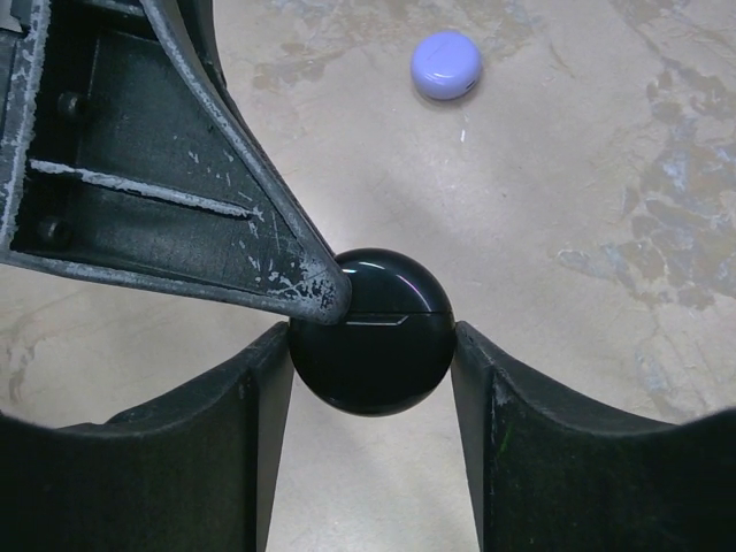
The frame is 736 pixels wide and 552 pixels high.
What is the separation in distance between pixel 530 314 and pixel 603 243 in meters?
0.07

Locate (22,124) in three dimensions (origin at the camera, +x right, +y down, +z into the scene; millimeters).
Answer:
(-75, -33, 94)

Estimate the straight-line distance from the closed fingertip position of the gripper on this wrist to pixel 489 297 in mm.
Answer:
155

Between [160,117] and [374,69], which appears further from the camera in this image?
[374,69]

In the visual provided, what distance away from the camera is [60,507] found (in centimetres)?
4.4

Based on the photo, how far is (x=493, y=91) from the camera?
1.058 ft

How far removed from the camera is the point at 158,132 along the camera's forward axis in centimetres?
11.0

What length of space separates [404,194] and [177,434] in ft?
0.88

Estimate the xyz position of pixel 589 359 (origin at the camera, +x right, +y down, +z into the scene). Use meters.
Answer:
(0.128, 0.046, 0.268)

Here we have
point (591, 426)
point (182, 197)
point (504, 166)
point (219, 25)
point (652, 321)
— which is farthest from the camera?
point (219, 25)

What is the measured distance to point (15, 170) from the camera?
0.311 feet

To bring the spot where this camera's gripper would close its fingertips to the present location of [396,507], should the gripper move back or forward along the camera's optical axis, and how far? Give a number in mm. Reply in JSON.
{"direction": "forward", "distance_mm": 113}

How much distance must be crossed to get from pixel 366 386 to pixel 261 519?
1.66 inches

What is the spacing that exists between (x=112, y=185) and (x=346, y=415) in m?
0.21

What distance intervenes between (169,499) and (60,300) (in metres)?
0.34

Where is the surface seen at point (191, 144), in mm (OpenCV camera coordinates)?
(-45, -34, 111)

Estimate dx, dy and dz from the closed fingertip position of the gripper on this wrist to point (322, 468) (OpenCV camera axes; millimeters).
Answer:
(-31, 98, 125)

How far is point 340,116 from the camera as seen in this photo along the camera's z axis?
1.099ft

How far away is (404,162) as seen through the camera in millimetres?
318

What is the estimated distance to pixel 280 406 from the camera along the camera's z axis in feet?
0.41

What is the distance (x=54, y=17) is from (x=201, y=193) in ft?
0.15

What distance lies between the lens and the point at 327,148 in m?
0.33

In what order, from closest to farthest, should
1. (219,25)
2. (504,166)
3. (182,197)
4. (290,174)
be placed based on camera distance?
(182,197), (504,166), (290,174), (219,25)

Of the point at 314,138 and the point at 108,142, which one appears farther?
the point at 314,138

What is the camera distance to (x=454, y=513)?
25.8cm

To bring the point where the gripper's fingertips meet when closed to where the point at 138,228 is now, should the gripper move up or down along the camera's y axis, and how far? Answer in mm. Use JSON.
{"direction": "up", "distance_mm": 29}

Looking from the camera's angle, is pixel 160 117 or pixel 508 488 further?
pixel 160 117
